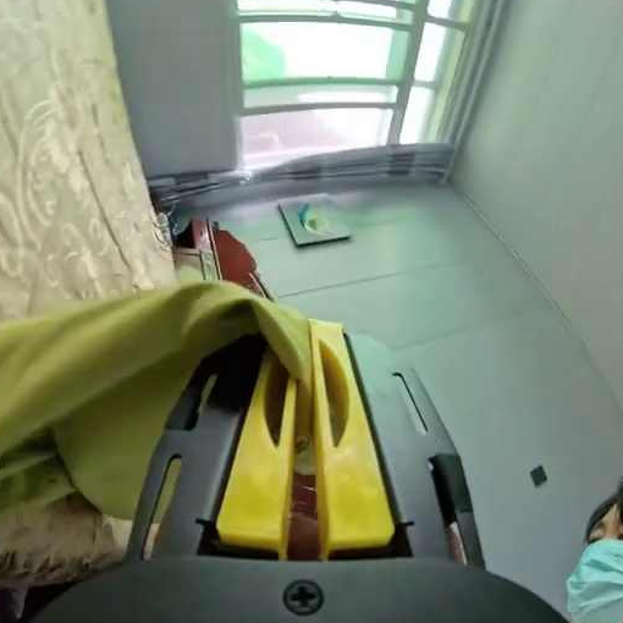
Question: depth from camera for the spot at [299, 292]
In meters, please.
Answer: Approximately 3.0m.

Question: I need the actual distance from the spot at [560, 98] to the spot at [299, 292], not the on-screen one. In meters, please.
Answer: Approximately 3.2m.

Question: Distance of the spot at [484, 334] from the lens (meters)?
Answer: Approximately 2.9m.

Question: What's the camera's distance to the spot at [433, 180] (meters)?
Answer: Approximately 4.4m.

Question: How far does the camera sit from the spot at [158, 155] (meters)?
Answer: Approximately 2.9m.

Question: So is the spot at [560, 98] further from the camera than 1.5m, would you say? (Y/N)
Answer: Y.

